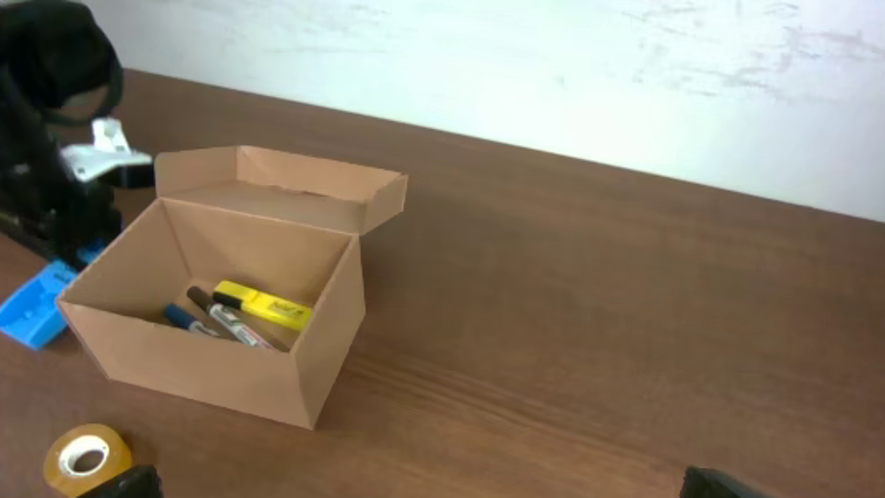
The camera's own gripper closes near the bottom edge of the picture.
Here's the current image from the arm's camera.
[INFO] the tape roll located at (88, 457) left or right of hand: left
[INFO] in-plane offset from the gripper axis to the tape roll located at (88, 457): 26.6 cm left; 21.6 cm down
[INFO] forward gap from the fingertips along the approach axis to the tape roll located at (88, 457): 25.1 cm
